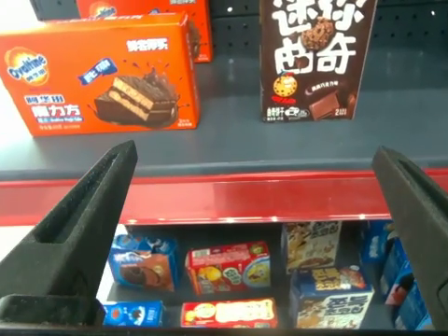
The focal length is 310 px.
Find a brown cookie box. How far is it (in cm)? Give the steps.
Position in the image: (316, 57)
Edges: (260, 61), (365, 61)
Span in pixels = 365 − 260 = 105 px
Actual span ≈ 9.2 cm
Depth = focal length × actual span / span in pixels = 310 × 9.2 / 105 = 27.2 cm
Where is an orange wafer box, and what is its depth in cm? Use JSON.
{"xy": [91, 76], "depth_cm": 26.8}
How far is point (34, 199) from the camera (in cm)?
26.2
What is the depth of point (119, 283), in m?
0.59
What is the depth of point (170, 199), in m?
0.26
